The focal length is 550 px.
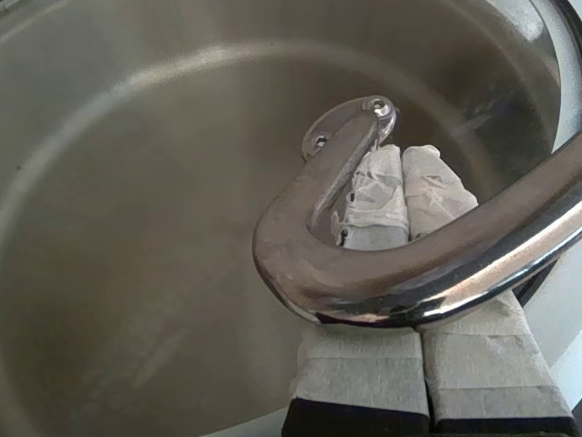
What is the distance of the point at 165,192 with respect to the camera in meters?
0.355

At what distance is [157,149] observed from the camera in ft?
1.189

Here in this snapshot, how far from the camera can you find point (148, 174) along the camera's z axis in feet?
1.173

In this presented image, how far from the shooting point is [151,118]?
1.201 ft

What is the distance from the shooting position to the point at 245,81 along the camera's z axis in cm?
36.6

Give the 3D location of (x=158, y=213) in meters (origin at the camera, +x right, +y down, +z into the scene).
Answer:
(-0.081, -0.004, 0.349)

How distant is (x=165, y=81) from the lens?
368 mm

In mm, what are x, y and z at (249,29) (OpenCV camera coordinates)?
(-26, -124, 358)

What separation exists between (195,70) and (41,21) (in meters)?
0.091

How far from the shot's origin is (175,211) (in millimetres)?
350

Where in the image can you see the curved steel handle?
(573, 182)

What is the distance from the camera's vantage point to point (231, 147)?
0.359m

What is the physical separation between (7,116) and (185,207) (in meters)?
0.110
